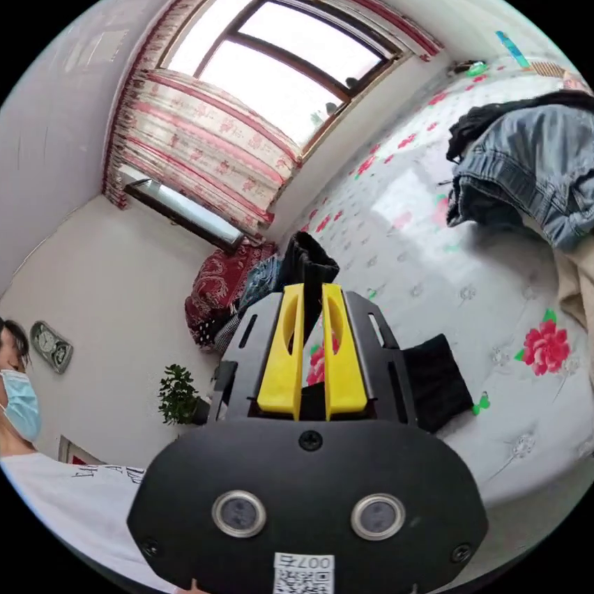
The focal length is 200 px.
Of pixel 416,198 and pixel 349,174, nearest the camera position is pixel 416,198.
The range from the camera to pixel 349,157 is 2.00 meters.
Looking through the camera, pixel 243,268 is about 2.66 meters away.
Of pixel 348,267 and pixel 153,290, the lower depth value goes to pixel 348,267.
